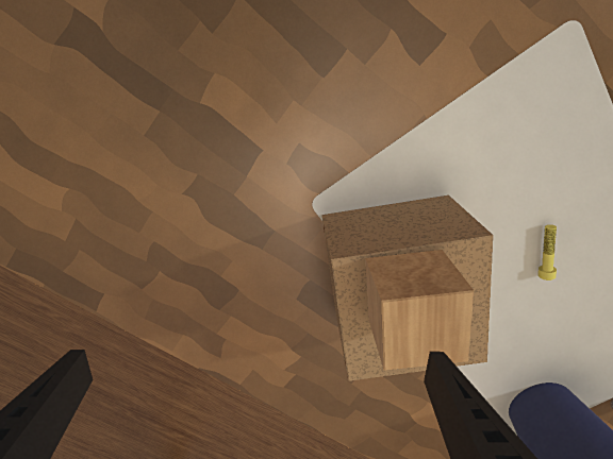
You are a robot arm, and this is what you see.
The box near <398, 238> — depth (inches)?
9.9 in
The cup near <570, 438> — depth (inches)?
12.9 in
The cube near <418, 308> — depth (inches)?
7.9 in
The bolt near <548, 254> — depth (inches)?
12.5 in
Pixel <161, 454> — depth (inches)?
61.7 in
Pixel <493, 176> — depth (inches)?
11.8 in
